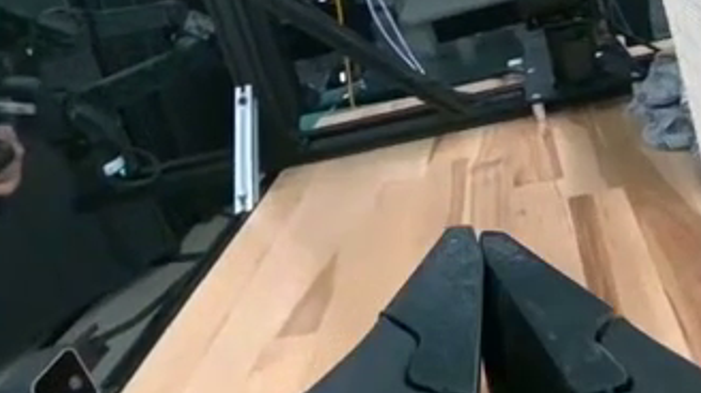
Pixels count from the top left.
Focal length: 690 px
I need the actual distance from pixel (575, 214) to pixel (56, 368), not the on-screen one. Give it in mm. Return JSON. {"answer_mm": 364}
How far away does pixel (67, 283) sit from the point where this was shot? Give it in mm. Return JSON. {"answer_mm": 2963}
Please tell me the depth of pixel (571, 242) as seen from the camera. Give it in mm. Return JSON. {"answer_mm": 482}
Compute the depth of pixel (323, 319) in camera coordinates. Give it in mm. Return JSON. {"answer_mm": 493}
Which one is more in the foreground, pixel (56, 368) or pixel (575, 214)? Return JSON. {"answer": "pixel (56, 368)"}
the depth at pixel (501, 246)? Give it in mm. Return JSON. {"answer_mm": 97}
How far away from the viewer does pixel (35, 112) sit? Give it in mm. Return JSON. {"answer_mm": 840}
